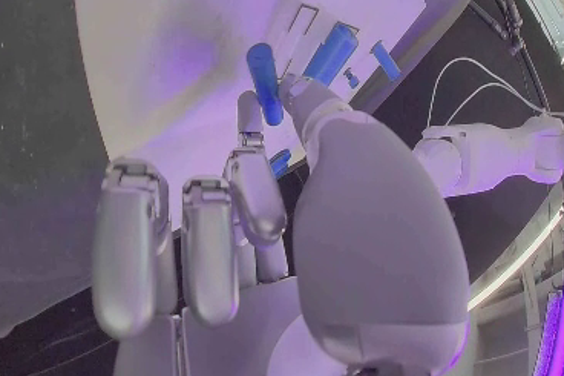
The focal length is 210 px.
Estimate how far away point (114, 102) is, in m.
0.088
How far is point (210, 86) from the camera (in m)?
0.134
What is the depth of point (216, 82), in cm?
13.5
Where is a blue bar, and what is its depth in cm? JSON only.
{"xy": [333, 56], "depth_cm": 14.9}
